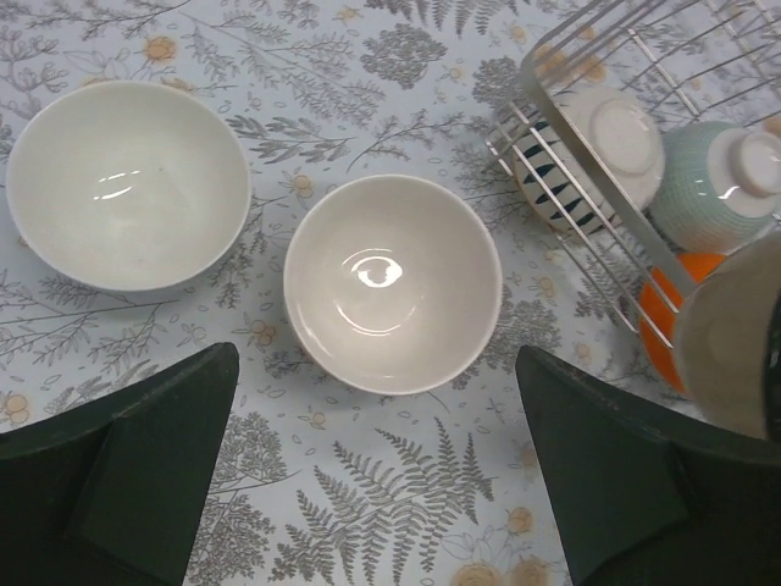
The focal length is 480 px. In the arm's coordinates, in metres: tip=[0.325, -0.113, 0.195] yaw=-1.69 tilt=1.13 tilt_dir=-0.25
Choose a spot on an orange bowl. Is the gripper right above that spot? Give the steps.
Orange bowl: at (701, 263)
Going straight down, the gripper lands at: (304, 385)
Gap right in the image ≈ 0.279 m
Gap up in the image ≈ 0.093 m
Image right, in the arm's axes = (cos(yaw), sin(yaw)) = (cos(-1.69), sin(-1.69)) = (-0.119, -0.993)
Image up, in the arm's axes = (-sin(yaw), cos(yaw)) = (0.993, -0.119)
Move = gap right · image right + gap up · image up = 0.279 · (-0.119, -0.993) + 0.093 · (0.993, -0.119) = (0.059, -0.288) m
Goal = tip + move = (0.325, -0.113) + (0.059, -0.288) = (0.384, -0.401) m
Distance to move = √(0.059² + (-0.288)²) = 0.294 m
Lined up (within 0.02 m)? 0.294 ≥ 0.02, so no
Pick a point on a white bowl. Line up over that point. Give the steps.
White bowl: at (394, 271)
Going straight down, the gripper lands at: (304, 385)
Gap right in the image ≈ 0.050 m
Gap up in the image ≈ 0.072 m
Image right, in the arm's axes = (cos(yaw), sin(yaw)) = (cos(-1.69), sin(-1.69)) = (-0.119, -0.993)
Image up, in the arm's axes = (-sin(yaw), cos(yaw)) = (0.993, -0.119)
Move = gap right · image right + gap up · image up = 0.050 · (-0.119, -0.993) + 0.072 · (0.993, -0.119) = (0.066, -0.058) m
Goal = tip + move = (0.325, -0.113) + (0.066, -0.058) = (0.391, -0.171) m
Distance to move = √(0.066² + (-0.058)²) = 0.088 m
Already lined up (within 0.02 m)? 0.088 ≥ 0.02, so no
